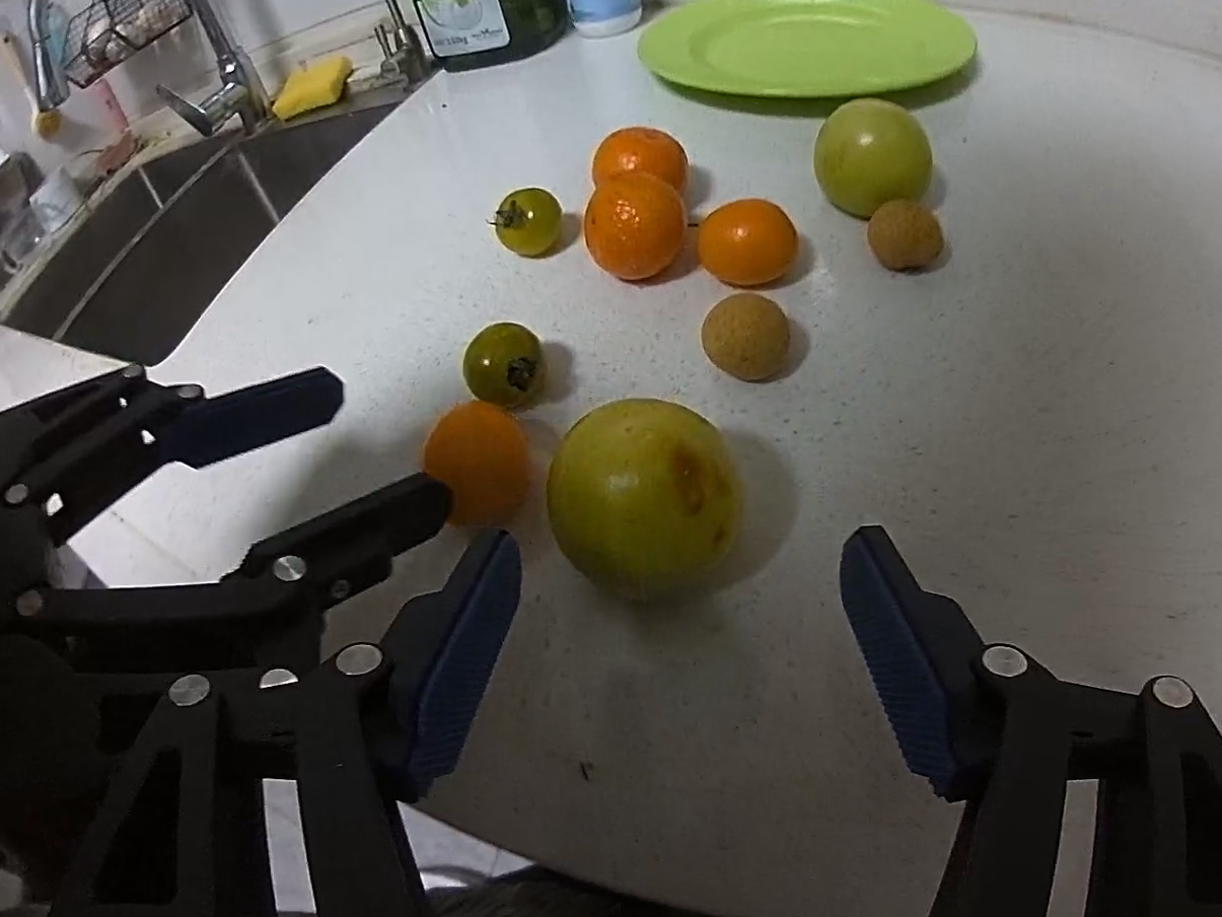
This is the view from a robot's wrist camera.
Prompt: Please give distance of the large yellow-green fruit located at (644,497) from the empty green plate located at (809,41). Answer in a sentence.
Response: The distance separating the large yellow-green fruit located at (644,497) and the empty green plate located at (809,41) is roughly 0.366 m.

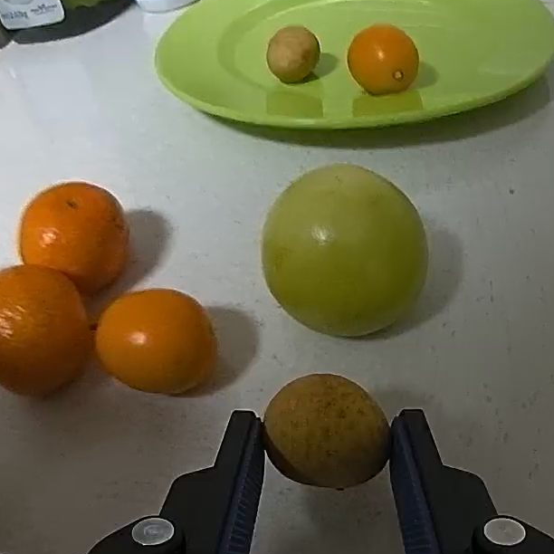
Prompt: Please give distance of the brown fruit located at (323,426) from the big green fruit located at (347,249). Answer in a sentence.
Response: The distance separating the brown fruit located at (323,426) and the big green fruit located at (347,249) is roughly 0.053 m.

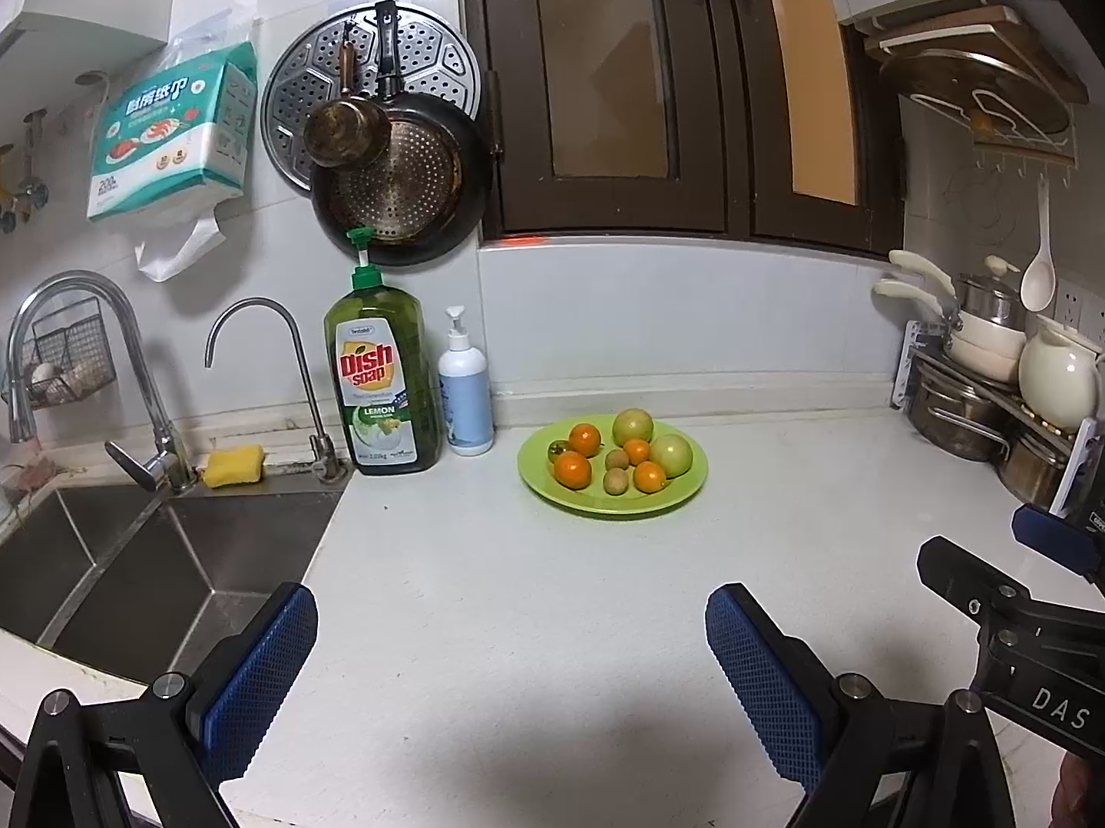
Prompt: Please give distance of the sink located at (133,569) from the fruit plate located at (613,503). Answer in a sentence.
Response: The distance separating the sink located at (133,569) and the fruit plate located at (613,503) is roughly 0.652 m.

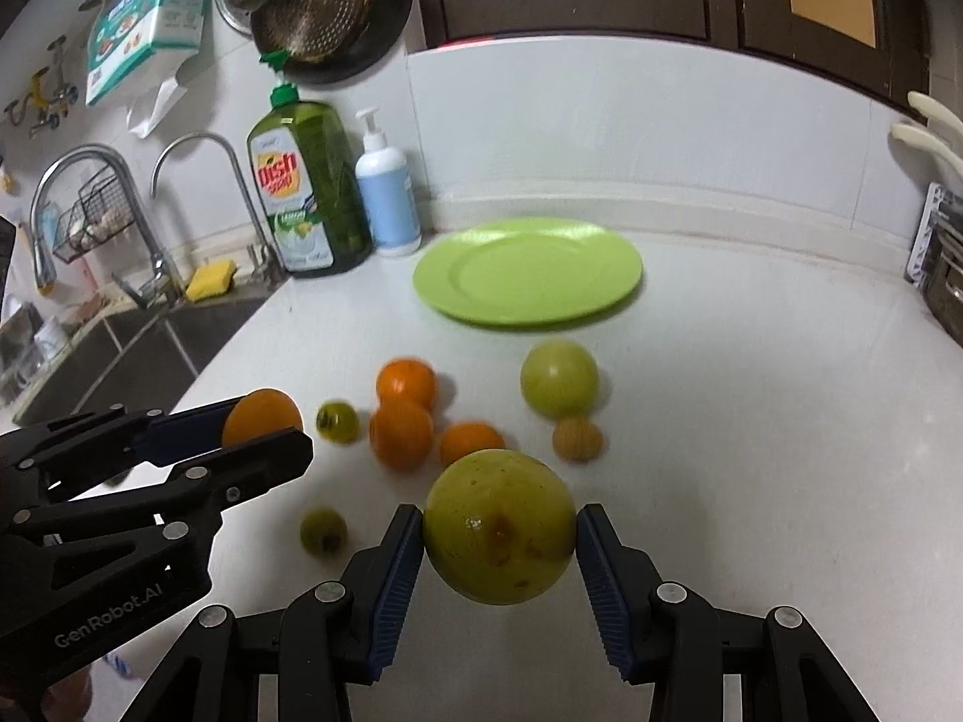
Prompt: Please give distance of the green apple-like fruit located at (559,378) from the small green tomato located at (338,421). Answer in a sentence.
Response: The distance separating the green apple-like fruit located at (559,378) and the small green tomato located at (338,421) is roughly 0.141 m.

